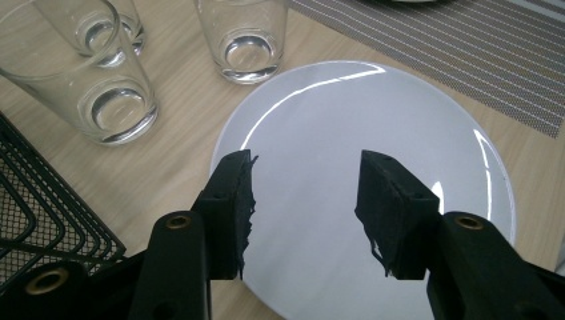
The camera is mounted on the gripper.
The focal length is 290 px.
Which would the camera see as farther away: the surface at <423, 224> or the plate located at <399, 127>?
plate located at <399, 127>

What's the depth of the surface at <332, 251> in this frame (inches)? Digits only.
7.6

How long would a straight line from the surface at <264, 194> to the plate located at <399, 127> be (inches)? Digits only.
4.8

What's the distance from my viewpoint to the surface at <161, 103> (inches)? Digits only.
9.9

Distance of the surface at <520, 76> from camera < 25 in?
Yes

